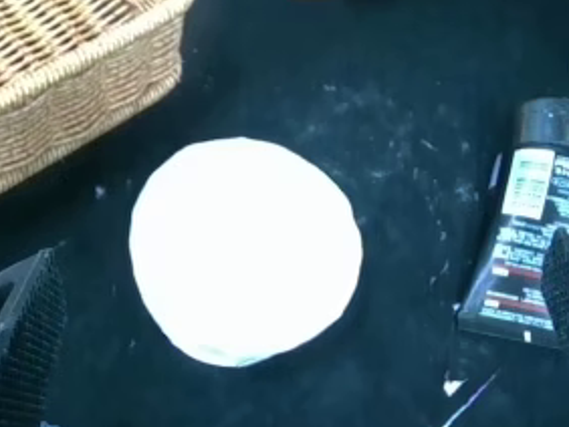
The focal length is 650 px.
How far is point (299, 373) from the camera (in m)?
0.31
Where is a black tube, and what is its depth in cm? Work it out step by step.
Pixel: (541, 188)
Opposite edges: (509, 337), (567, 99)
Span in pixels = √((567 − 509)² + (337 − 99)²) = 245 px
Physical span ≈ 12.9 cm
Distance from the camera = focal length × physical span / span in pixels = 650 × 12.9 / 245 = 34.2 cm
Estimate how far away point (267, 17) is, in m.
0.38
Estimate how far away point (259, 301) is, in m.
0.28
